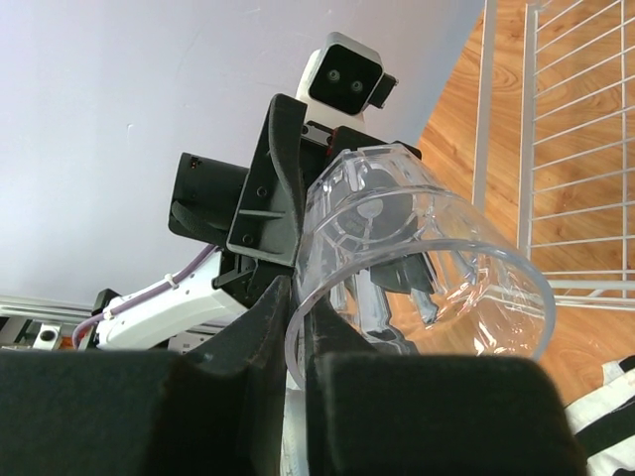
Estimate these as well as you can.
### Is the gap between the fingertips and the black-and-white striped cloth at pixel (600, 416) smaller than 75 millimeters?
No.

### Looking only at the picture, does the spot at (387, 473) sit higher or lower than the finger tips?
Lower.

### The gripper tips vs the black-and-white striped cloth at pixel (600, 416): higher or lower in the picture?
Higher.

